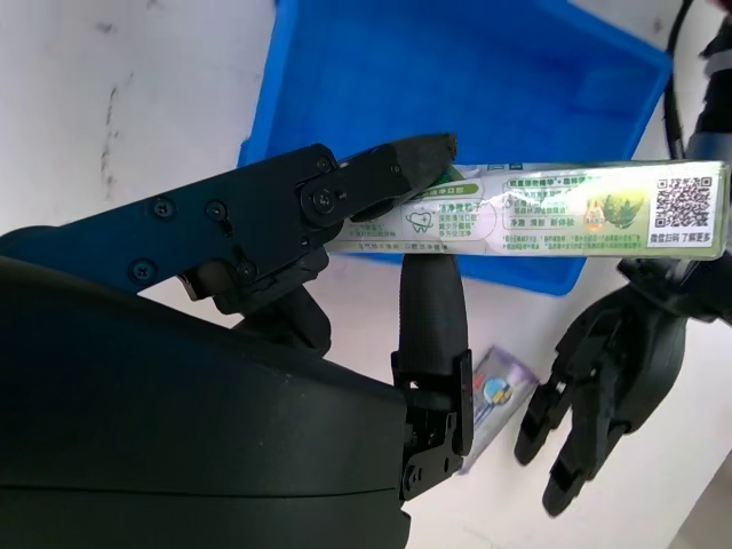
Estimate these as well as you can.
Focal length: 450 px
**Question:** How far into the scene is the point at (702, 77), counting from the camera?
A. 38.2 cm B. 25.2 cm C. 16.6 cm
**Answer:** A

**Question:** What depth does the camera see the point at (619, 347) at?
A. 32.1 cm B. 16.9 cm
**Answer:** A

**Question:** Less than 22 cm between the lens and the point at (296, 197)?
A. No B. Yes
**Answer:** B

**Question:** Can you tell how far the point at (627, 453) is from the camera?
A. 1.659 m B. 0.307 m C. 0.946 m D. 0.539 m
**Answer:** D

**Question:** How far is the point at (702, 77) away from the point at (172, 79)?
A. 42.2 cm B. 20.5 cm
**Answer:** A

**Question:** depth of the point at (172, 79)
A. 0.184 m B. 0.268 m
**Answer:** B

